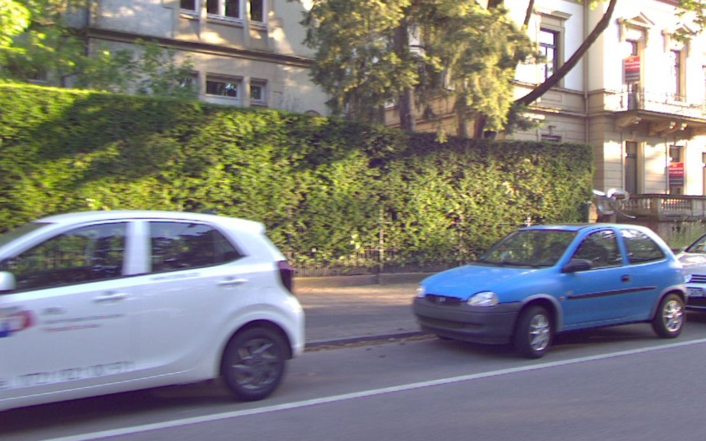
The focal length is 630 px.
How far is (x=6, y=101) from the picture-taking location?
9227mm

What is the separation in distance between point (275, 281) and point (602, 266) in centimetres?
418

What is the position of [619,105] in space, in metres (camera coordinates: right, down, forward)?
(10.24, -4.27, 24.45)

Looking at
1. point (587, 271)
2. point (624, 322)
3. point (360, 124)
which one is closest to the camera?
point (587, 271)

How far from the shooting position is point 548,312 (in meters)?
7.07

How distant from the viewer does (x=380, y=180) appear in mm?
13014

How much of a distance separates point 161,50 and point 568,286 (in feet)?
33.5

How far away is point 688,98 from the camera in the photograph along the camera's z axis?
27785 millimetres

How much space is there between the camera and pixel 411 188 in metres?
13.4

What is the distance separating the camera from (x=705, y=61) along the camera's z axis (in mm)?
30223

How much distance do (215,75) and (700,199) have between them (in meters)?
19.2

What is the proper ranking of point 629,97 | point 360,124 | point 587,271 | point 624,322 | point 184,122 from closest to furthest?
point 587,271 < point 624,322 < point 184,122 < point 360,124 < point 629,97

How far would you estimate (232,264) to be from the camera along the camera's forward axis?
502 centimetres

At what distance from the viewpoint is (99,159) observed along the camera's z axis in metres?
9.97

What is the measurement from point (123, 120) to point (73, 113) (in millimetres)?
779

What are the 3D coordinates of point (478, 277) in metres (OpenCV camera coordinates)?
(1.35, 0.59, 6.89)

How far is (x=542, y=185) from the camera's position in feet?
50.7

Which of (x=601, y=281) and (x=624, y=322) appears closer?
(x=601, y=281)

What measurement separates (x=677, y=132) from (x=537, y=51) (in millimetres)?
18990

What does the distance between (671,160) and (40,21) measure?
2511 cm

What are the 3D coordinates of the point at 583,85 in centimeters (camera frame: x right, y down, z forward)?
(911, -518, 2505)

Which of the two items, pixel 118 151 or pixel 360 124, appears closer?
pixel 118 151

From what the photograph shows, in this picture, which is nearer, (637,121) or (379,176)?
(379,176)
